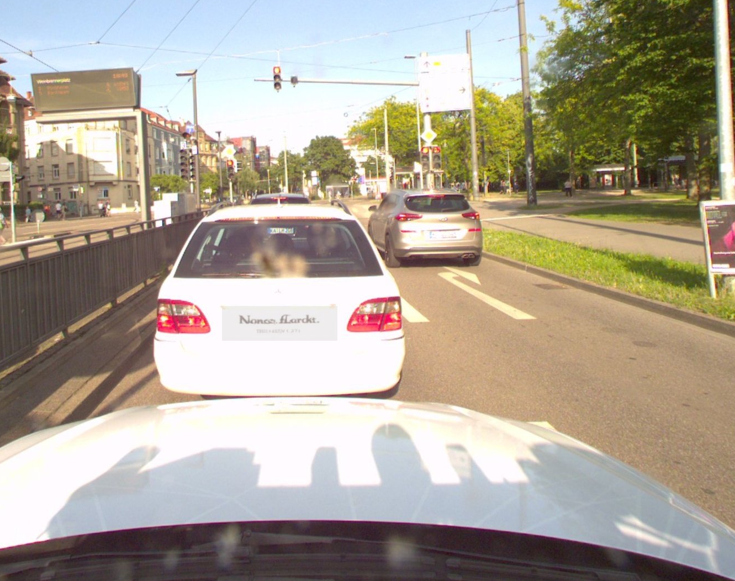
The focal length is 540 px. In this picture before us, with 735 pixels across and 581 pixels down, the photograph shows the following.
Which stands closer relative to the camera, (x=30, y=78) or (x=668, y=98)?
(x=30, y=78)

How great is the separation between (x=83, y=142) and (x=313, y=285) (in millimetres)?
76620

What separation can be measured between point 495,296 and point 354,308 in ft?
17.3

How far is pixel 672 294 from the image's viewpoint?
7762 mm

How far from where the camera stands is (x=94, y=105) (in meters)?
7.68

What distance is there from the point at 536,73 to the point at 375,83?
406 inches

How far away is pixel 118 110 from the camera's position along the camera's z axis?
7778 millimetres

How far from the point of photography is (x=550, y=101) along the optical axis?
77.7 feet

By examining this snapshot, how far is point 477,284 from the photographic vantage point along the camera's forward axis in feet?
30.9

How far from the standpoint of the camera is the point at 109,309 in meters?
6.04

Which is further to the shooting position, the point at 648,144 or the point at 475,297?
the point at 648,144

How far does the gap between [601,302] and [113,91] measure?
7.86 m

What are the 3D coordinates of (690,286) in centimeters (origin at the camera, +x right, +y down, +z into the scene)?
(417, -13, 802)

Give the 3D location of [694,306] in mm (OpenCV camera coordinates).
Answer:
(3775, 105, 7219)

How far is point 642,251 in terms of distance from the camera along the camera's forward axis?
11402 millimetres

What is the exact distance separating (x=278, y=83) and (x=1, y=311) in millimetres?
15924

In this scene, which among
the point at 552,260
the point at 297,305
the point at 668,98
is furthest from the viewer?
the point at 668,98

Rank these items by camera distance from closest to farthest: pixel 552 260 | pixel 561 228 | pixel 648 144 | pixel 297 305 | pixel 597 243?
pixel 297 305 → pixel 552 260 → pixel 597 243 → pixel 561 228 → pixel 648 144

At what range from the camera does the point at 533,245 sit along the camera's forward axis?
1324cm

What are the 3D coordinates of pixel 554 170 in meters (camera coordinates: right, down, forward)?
(26.91, -17.97, 83.15)

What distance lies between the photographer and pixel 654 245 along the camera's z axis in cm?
1217

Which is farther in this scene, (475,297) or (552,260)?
(552,260)

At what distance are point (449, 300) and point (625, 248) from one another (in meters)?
5.68
